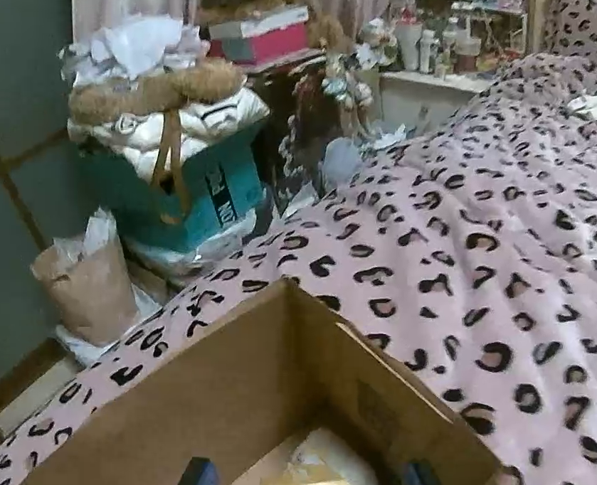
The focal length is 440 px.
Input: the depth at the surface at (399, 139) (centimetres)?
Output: That's 154.2 centimetres.
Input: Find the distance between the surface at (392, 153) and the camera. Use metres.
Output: The depth is 0.787 metres.
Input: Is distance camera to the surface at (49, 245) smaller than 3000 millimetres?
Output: yes
